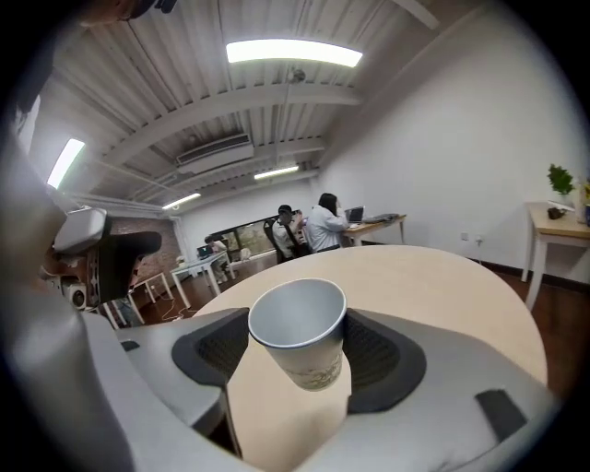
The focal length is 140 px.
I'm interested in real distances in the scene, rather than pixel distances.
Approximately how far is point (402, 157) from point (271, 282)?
2.422 m

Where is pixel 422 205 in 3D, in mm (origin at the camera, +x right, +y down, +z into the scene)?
(1823, -506, 1589)

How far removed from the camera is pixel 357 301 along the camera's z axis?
13.78 inches

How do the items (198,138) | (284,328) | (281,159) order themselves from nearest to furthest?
(284,328)
(198,138)
(281,159)

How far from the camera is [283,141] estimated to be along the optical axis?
117.78 inches

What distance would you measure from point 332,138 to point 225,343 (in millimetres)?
3944

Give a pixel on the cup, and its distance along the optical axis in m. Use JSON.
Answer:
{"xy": [300, 333], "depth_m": 0.110}

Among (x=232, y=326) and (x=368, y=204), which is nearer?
(x=232, y=326)

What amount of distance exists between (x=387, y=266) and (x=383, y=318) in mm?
511

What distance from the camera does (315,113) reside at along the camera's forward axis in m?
2.226

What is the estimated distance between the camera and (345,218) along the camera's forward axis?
1.434 m

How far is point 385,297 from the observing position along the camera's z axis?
0.326 metres

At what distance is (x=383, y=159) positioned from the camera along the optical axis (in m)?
1.937

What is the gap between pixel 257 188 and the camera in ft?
14.967

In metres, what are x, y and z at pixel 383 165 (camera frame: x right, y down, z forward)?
(1.481, -1.271, 1.988)

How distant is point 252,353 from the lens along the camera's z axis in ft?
0.856

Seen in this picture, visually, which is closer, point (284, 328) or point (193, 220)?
point (284, 328)

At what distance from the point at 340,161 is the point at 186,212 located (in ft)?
16.929
